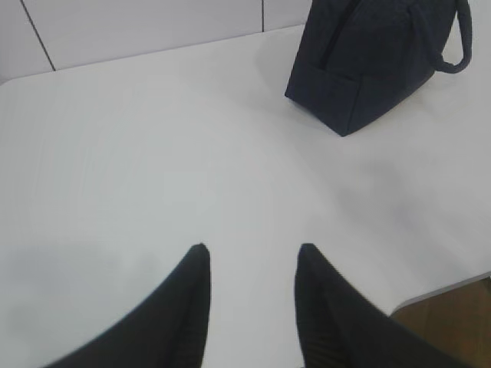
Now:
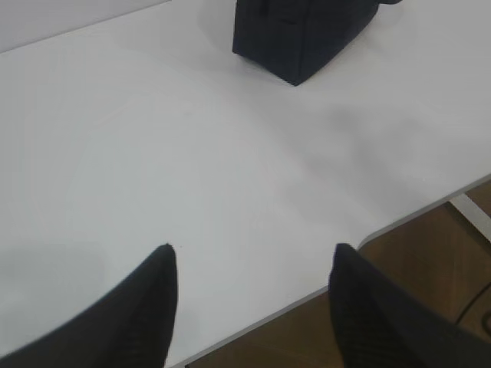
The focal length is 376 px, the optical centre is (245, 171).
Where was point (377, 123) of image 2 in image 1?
[422, 185]
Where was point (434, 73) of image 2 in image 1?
[485, 143]
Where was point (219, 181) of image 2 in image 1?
[258, 221]
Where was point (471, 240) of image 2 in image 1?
out of view
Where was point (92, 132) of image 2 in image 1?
[144, 156]
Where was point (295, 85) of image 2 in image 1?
[342, 136]
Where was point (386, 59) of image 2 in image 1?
[437, 121]
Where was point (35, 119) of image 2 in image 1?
[94, 137]
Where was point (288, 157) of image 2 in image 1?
[328, 207]
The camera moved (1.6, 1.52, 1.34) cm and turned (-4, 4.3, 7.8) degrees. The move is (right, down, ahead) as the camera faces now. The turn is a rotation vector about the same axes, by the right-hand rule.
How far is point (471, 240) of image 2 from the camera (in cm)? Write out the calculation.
Same point in image 1: out of view, so can't triangulate
Estimated depth ≈ 97.2 cm
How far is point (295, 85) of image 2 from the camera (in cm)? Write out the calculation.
Same point in image 1: (342, 136)
Lens distortion: small
With the camera's turn undone = (342, 136) rotated by (4, -4.3, -7.8) degrees = (306, 99)
Shift in y = 99 − 85 = 14 px
Pixels from centre = 99 − 171 = -72 px
Depth = (focal length × move down − pixels from centre × move ahead) / shift = (376 × 1.52 − (-72) × 1.34) / 14 = (571.52 − (-96.48)) / 14 = 668 / 14 = 47.7 cm
